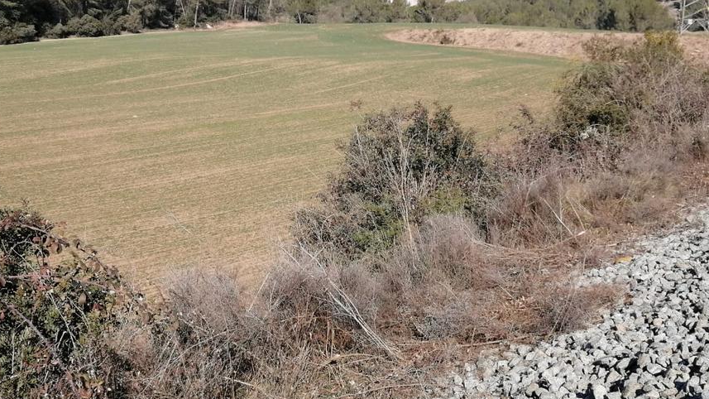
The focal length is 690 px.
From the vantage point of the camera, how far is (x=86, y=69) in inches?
1974

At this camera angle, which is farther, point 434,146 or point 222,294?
point 434,146

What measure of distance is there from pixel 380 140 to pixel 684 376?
31.6ft

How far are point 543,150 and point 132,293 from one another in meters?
12.9

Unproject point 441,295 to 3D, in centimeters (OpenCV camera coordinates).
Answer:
(114, 126, 902)

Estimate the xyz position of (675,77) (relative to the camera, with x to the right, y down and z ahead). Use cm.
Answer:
(976, -371, 2040)

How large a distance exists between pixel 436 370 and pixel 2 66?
52.4m

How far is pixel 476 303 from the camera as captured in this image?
29.3 feet

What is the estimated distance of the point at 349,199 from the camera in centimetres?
1425

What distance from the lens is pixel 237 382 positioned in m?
7.35

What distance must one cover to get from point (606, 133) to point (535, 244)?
24.5 ft

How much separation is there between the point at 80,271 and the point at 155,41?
232ft

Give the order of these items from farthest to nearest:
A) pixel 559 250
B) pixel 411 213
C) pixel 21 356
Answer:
pixel 411 213 > pixel 559 250 > pixel 21 356

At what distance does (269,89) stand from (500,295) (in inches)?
1385

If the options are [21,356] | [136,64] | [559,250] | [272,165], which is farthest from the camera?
[136,64]

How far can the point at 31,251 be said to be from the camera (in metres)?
6.34

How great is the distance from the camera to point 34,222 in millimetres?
6388

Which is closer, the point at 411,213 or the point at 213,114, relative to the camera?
the point at 411,213

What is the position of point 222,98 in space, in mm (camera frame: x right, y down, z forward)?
(-7674, -5935, 40149)

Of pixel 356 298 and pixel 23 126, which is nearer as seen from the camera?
pixel 356 298

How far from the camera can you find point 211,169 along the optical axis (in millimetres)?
24196

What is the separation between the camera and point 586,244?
11333 millimetres

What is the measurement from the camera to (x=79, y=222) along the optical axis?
18.2m
